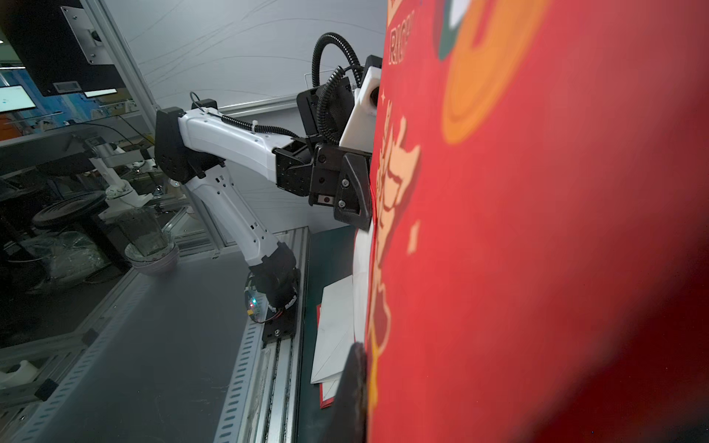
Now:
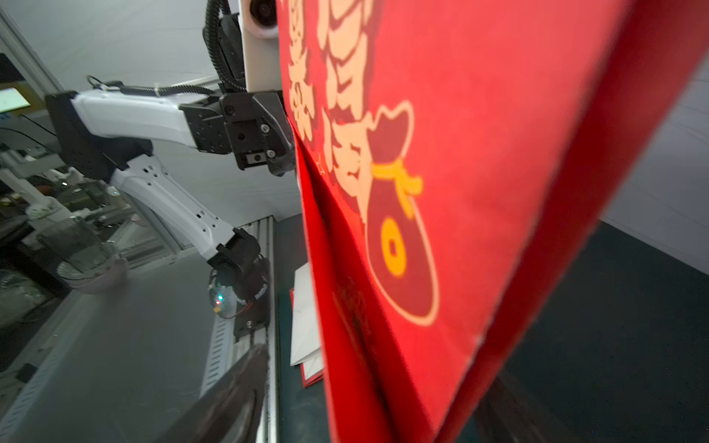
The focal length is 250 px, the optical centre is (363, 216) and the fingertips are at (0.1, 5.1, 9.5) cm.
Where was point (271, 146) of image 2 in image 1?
[344, 198]
